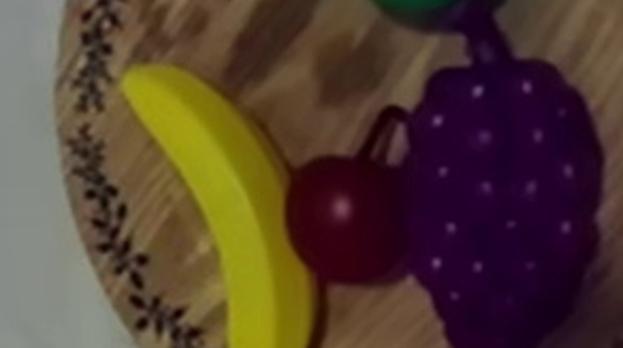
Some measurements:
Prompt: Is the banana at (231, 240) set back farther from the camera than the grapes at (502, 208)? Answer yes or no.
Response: Yes

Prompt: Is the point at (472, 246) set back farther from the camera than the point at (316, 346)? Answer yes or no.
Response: No

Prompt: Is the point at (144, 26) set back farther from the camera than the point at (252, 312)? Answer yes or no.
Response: Yes

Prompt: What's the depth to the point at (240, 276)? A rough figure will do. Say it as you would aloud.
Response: Thirty-three centimetres

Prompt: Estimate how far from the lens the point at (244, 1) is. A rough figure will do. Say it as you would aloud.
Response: Thirty-six centimetres

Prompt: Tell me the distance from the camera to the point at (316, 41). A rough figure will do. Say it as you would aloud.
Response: Thirty-four centimetres

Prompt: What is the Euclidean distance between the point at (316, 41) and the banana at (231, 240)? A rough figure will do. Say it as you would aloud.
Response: Nine centimetres

